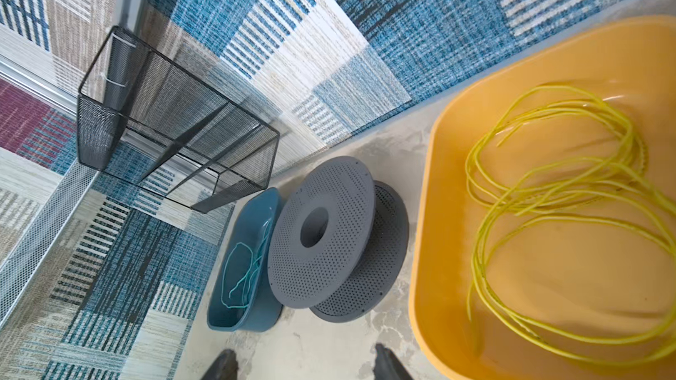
Q: Relative to the yellow coil, does the gripper go toward or away from it when sliding slightly right in the camera's view?
A: toward
Q: Which side of the frame, right or left, is free of the yellow coil?
A: left
